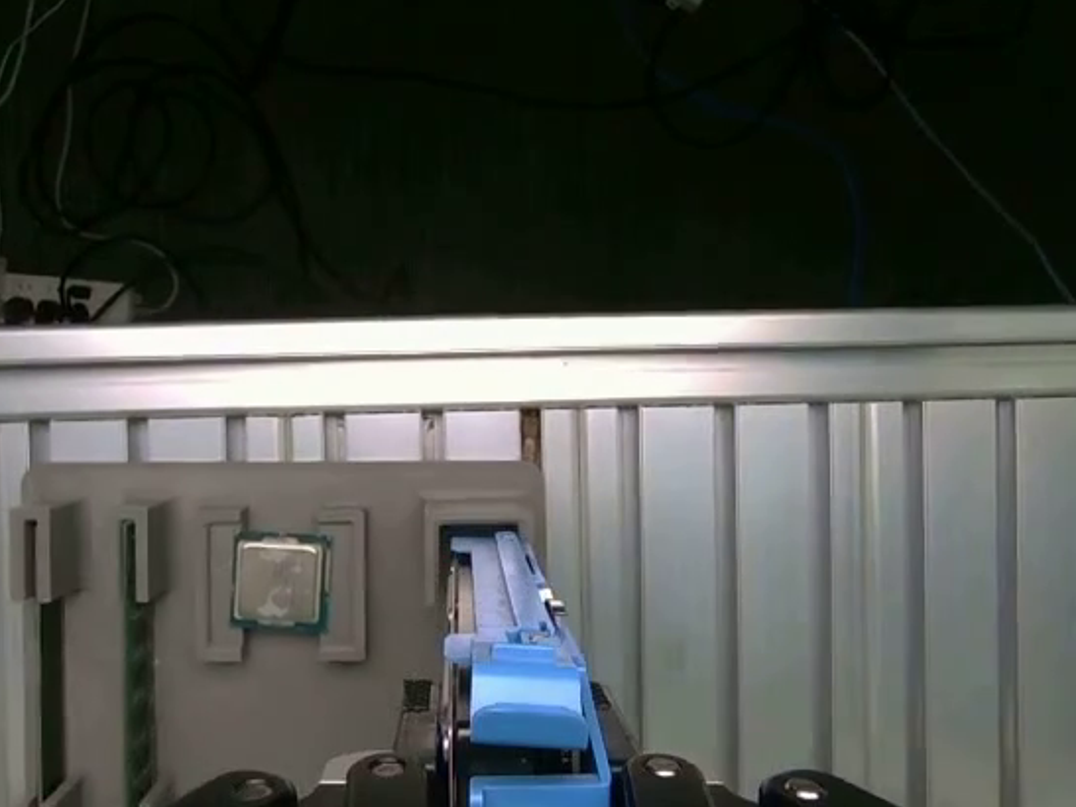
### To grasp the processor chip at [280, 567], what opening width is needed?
3.4 cm

